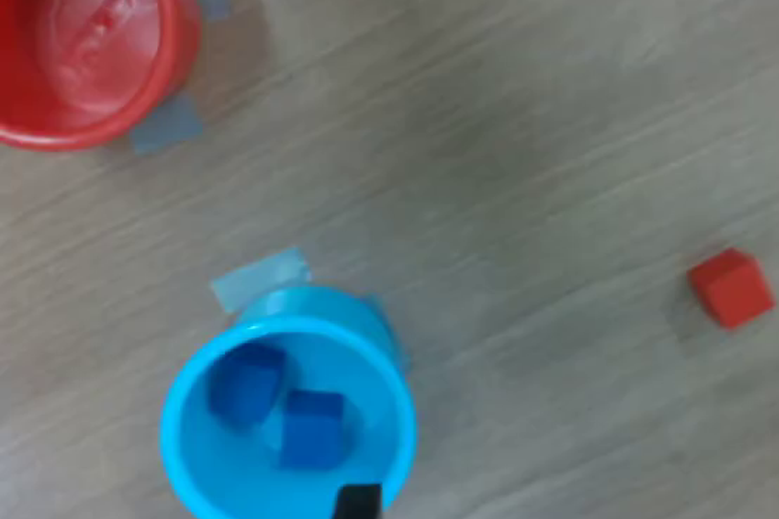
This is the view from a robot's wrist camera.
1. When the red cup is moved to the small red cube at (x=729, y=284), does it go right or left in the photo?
right
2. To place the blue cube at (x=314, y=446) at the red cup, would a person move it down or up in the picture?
up
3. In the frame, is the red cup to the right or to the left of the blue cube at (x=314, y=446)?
left
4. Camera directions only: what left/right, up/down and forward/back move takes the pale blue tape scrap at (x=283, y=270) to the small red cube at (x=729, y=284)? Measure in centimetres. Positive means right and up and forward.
(+20.5, -0.6, -1.1)
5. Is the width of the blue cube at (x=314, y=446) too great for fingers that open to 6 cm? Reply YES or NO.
NO
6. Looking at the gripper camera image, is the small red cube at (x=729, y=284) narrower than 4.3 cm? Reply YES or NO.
YES
